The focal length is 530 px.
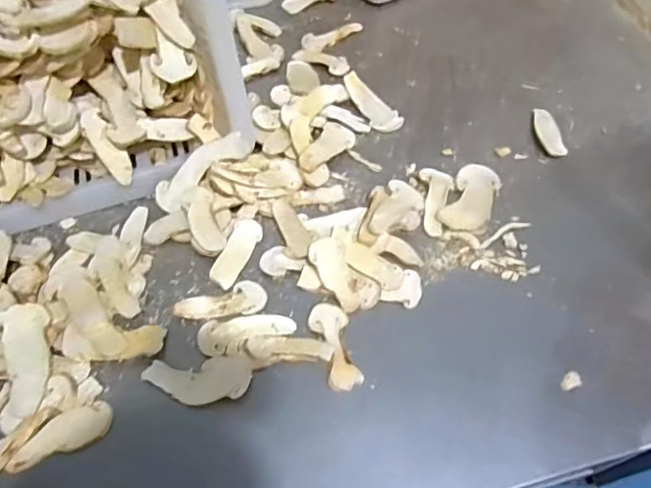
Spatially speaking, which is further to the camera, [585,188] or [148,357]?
[585,188]

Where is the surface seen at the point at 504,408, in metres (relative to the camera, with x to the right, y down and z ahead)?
(0.148, 0.139, 0.438)

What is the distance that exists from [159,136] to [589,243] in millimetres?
440

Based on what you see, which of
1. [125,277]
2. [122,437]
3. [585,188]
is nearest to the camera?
[122,437]

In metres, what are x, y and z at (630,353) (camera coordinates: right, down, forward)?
(0.265, 0.096, 0.465)

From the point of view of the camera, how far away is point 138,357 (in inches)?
17.88

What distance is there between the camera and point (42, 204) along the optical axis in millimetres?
518

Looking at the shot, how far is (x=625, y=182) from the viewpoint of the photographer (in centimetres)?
56.4

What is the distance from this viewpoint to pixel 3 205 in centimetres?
52.3

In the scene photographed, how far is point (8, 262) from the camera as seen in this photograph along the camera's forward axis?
0.497 m

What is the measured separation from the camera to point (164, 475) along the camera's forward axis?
0.409 metres

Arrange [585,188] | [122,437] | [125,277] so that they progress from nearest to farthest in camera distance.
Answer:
[122,437], [125,277], [585,188]

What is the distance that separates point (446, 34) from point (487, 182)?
247 mm

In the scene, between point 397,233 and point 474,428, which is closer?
point 474,428

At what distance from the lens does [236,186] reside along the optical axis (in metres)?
0.532

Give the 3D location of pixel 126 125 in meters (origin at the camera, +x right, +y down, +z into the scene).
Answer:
(-0.198, -0.116, 0.526)

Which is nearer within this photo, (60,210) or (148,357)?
(148,357)

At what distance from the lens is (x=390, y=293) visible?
49.1 cm

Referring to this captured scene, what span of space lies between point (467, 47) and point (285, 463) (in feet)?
1.787

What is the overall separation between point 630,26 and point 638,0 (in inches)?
2.15

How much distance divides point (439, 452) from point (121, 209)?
1.282 feet

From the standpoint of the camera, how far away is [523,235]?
529 millimetres

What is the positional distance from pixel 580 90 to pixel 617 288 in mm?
261
